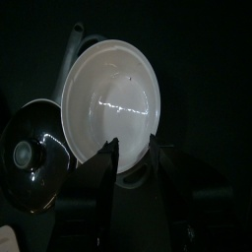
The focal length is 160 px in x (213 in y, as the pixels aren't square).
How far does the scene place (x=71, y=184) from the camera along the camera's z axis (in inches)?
3.06

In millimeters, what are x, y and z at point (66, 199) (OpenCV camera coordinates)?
(-28, 26, 71)

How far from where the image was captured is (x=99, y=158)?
103 millimetres

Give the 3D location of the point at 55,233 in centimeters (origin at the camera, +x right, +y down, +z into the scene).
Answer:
(-3.1, 3.6, 6.8)

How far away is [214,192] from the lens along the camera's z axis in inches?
2.81

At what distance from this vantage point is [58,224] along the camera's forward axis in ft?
0.230

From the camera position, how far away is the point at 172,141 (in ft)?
0.867

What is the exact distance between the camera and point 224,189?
72 millimetres

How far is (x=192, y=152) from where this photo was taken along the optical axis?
0.257 m

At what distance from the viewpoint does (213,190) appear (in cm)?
7.2

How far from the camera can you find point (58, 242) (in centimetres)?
6.5

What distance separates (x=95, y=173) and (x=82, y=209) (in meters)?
0.019

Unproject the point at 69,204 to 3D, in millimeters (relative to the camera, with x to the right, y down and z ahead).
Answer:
(-26, 27, 70)
